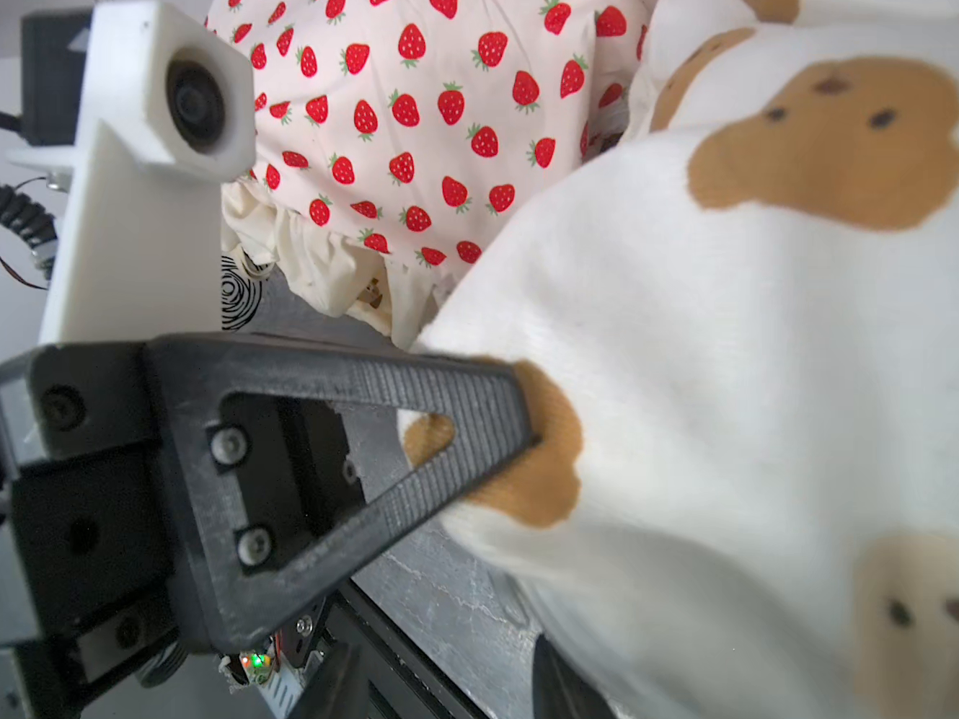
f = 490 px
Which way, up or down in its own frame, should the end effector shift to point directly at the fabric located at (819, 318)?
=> up
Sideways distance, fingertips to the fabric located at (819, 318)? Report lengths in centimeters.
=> 5.5 cm to the right
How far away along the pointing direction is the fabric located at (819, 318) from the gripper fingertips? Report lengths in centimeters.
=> approximately 0.7 cm
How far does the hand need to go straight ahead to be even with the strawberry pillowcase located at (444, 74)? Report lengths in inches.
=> approximately 10.7 in
